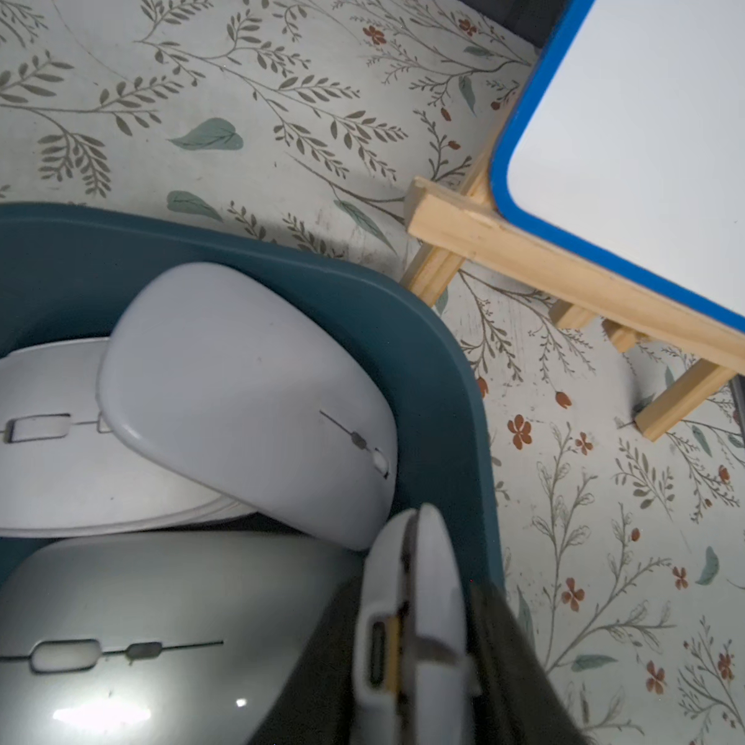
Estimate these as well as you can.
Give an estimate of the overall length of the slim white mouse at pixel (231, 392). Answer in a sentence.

Based on the photo, the length of the slim white mouse at pixel (231, 392) is estimated at 0.097m.

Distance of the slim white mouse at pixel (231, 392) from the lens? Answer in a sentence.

The slim white mouse at pixel (231, 392) has a depth from the camera of 0.113m.

